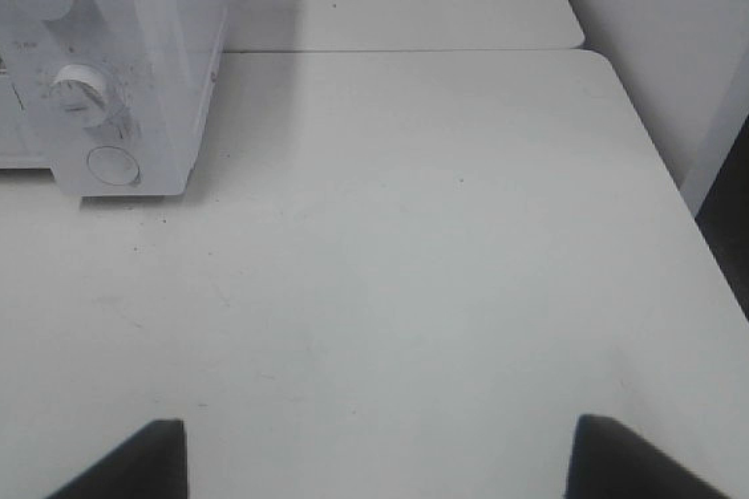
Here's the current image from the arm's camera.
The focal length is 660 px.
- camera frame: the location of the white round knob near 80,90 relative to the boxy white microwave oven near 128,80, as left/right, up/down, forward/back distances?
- left by 2.5 cm; down by 1.1 cm; back by 1.4 cm
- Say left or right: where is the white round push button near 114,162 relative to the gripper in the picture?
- left
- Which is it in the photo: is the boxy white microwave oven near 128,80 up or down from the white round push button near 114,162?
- up
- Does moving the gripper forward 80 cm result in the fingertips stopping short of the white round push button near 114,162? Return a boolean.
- false
